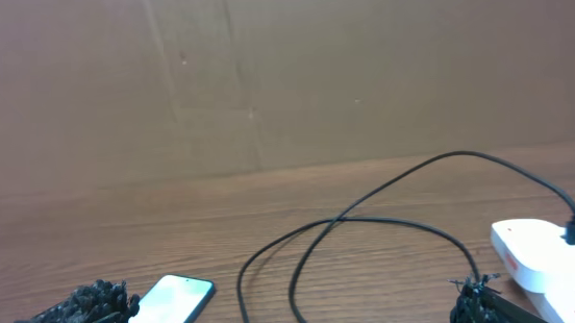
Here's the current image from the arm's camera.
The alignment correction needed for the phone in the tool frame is 13 centimetres left and 20 centimetres down.
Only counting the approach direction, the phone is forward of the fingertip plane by 20 centimetres.
